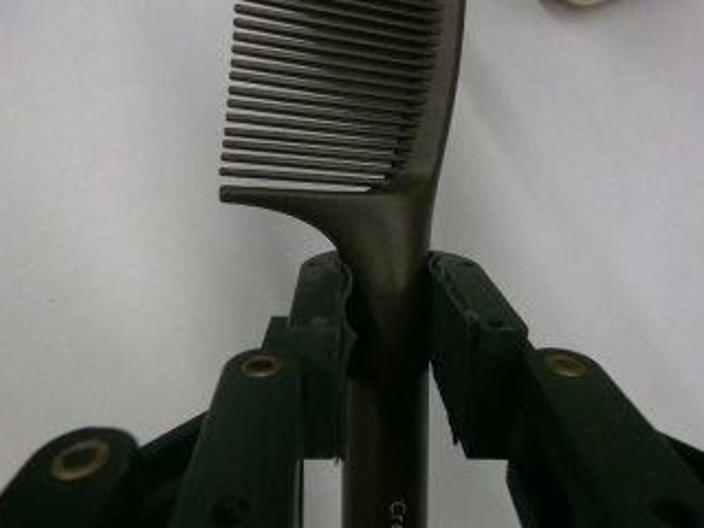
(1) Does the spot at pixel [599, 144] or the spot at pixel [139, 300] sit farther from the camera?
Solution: The spot at pixel [599, 144].
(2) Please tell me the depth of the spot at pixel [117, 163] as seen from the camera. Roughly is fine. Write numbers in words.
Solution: Six inches.
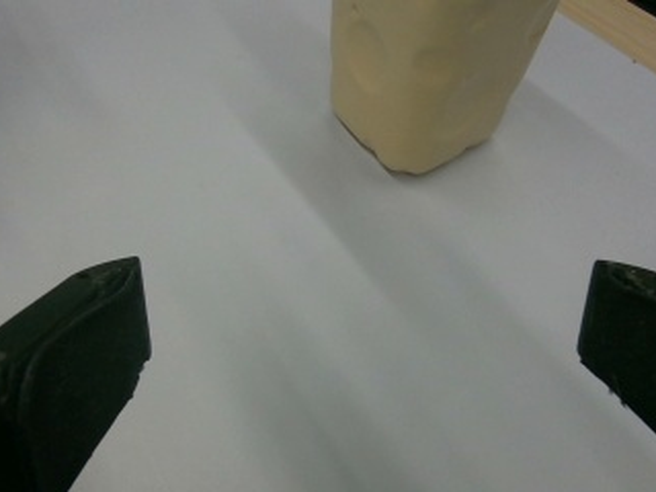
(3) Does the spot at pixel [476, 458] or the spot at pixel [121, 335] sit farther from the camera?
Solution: The spot at pixel [476, 458].
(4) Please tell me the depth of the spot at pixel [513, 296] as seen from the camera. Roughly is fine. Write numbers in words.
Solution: Eight inches.
